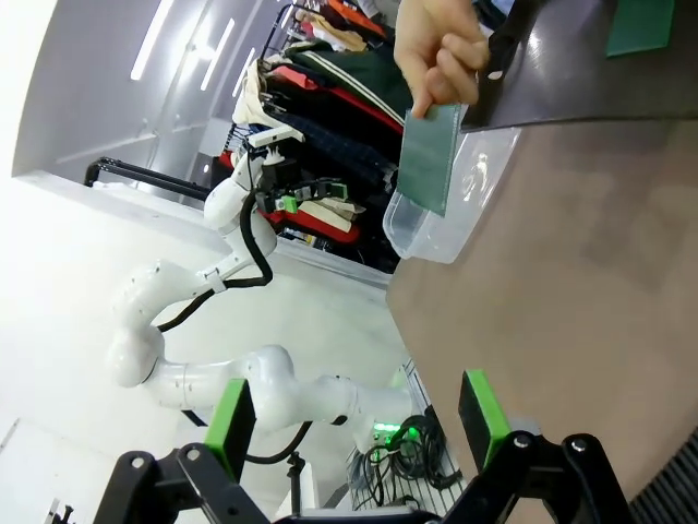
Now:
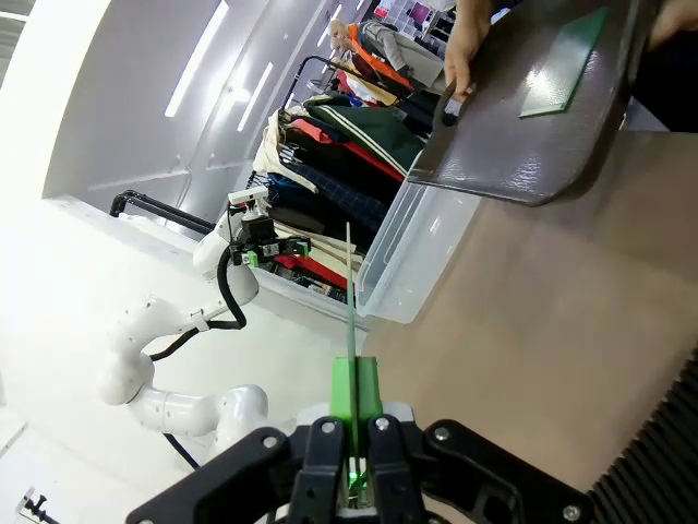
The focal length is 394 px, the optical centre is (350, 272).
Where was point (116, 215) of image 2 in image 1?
[90, 185]
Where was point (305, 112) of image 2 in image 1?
[287, 60]
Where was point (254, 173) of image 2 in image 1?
[234, 125]
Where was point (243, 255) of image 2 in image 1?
[278, 201]
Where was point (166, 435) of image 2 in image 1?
[185, 411]
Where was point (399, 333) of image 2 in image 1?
[437, 274]
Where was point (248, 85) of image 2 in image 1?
[211, 42]
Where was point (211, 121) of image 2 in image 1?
[175, 82]
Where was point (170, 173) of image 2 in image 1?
[138, 137]
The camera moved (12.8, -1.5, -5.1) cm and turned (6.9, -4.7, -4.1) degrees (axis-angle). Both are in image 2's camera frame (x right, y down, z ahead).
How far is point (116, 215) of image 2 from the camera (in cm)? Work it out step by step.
Match in image 1: (90, 185)
Lens distortion: too large to triangulate
Depth by eye ≈ 201.4 cm
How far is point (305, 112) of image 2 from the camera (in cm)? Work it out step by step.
Match in image 1: (287, 60)
Lens distortion: too large to triangulate
Depth by eye ≈ 177.8 cm
